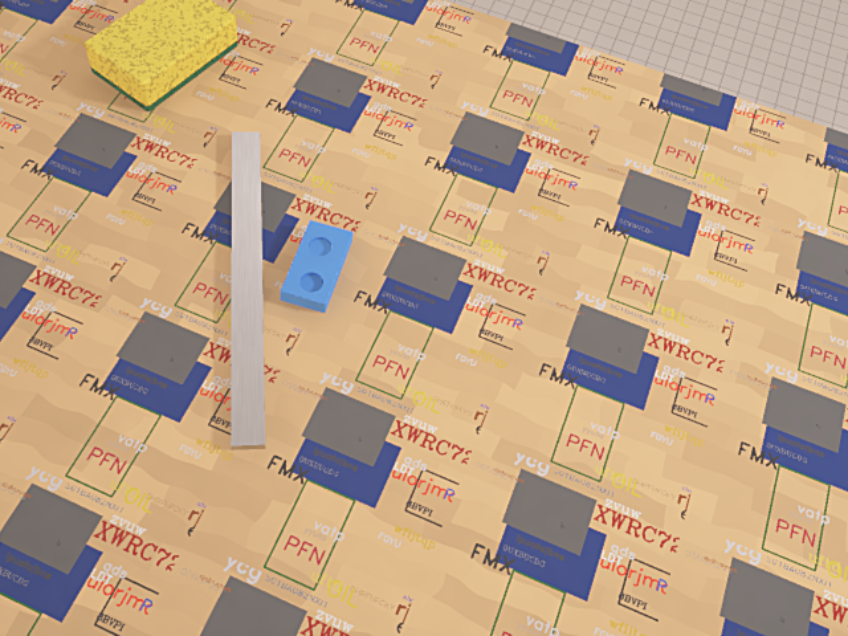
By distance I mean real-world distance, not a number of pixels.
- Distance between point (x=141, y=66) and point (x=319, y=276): 24.9 centimeters
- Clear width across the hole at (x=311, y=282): 1.8 centimeters
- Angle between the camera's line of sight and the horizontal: 58 degrees
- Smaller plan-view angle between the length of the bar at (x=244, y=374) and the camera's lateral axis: 84 degrees
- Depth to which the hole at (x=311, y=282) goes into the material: 0.4 centimeters
